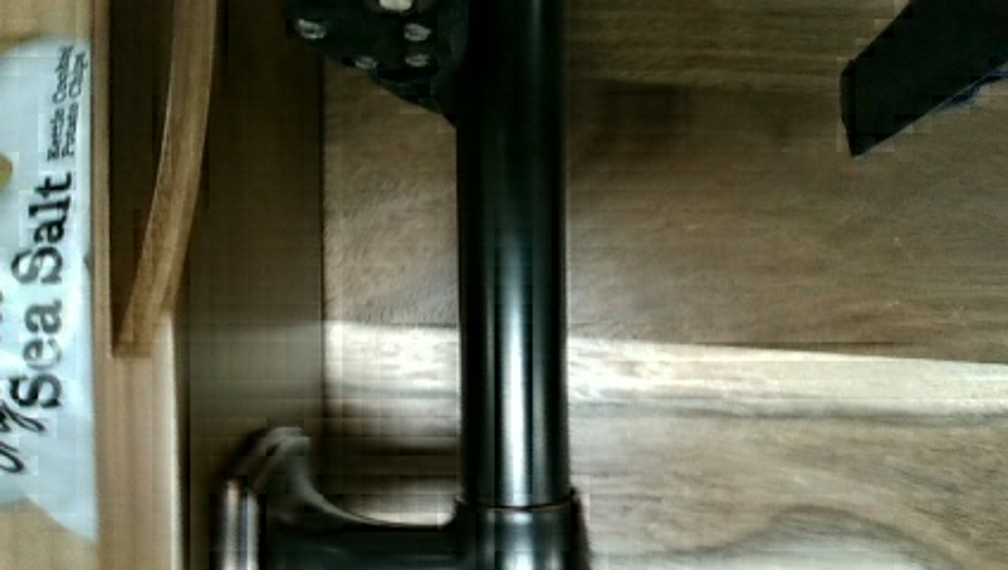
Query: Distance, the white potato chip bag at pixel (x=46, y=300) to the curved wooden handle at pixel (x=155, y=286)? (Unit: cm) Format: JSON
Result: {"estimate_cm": 3.8}
